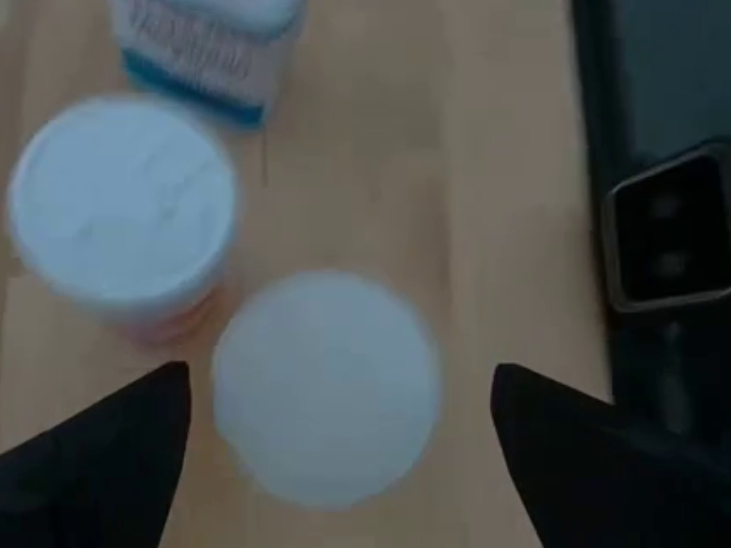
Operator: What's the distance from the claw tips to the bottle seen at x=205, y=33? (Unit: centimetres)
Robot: About 9 cm.
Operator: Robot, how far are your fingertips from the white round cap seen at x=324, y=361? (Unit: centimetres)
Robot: Something like 1 cm.
